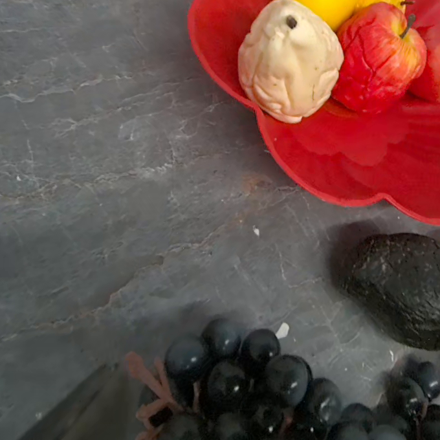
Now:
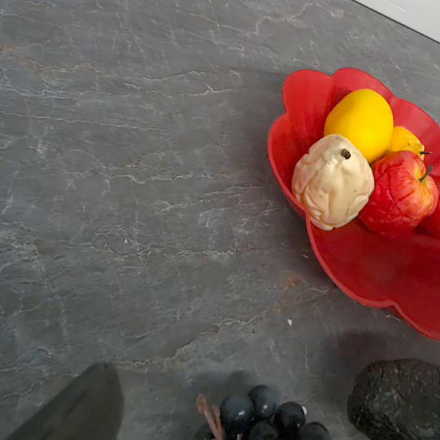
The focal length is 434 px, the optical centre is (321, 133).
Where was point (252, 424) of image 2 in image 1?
[210, 367]
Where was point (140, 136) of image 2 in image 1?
[19, 42]
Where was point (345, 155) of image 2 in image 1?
[292, 24]
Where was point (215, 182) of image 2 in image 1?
[137, 83]
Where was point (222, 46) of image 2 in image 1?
out of view
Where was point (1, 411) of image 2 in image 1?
out of view
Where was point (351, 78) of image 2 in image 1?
out of view
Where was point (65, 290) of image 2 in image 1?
out of view
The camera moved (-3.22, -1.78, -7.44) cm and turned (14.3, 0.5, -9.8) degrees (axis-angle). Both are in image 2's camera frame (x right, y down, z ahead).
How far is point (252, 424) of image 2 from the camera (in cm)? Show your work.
Same point in image 1: (210, 367)
Lens distortion: small, but non-square pixels can throw off triangulation
Depth by eye ~ 23.6 cm
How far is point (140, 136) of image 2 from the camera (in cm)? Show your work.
Same point in image 1: (19, 42)
Lens distortion: small, but non-square pixels can throw off triangulation
Depth by eye ~ 33.1 cm
